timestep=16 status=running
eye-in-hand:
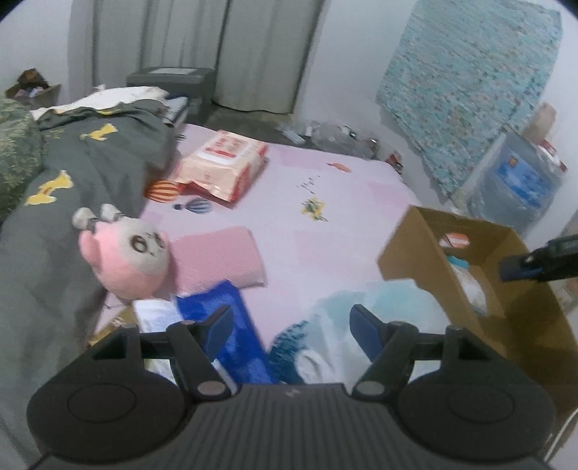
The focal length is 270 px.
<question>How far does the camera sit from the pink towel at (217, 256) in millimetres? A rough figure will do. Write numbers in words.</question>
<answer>three hundred thirty-one millimetres</answer>
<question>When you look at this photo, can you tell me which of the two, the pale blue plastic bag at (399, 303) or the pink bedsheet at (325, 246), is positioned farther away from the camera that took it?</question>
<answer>the pink bedsheet</answer>
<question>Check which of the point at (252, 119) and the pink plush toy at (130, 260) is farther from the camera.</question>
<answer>the point at (252, 119)</answer>
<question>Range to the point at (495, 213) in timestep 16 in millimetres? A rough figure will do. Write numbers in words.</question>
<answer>six hundred ninety-six millimetres</answer>
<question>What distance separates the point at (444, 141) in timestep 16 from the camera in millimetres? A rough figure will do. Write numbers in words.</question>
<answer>one thousand one hundred seventy-three millimetres</answer>
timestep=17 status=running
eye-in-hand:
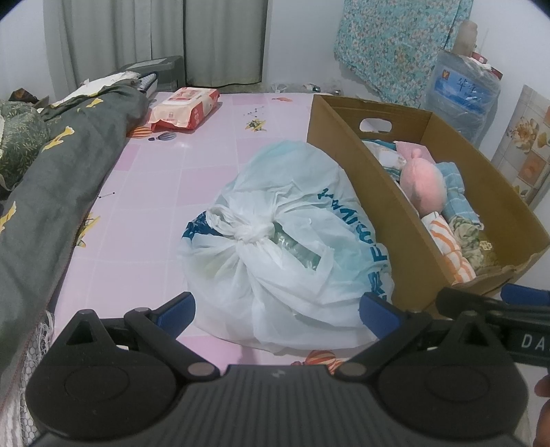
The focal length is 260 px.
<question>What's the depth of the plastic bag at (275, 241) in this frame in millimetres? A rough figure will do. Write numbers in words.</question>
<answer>two hundred twenty-five millimetres</answer>
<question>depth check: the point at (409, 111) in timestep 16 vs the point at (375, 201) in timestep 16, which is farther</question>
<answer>the point at (409, 111) in timestep 16</answer>
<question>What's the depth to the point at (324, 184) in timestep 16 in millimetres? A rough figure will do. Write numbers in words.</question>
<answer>five hundred forty-eight millimetres</answer>
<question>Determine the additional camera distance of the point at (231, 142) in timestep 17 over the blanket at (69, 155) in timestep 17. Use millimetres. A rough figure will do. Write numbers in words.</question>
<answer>one hundred sixty-six millimetres</answer>
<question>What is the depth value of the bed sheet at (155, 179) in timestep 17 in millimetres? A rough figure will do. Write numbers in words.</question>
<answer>three hundred ninety-three millimetres</answer>
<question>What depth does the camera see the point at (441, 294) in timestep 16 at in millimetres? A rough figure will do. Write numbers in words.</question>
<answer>two hundred sixty-nine millimetres</answer>
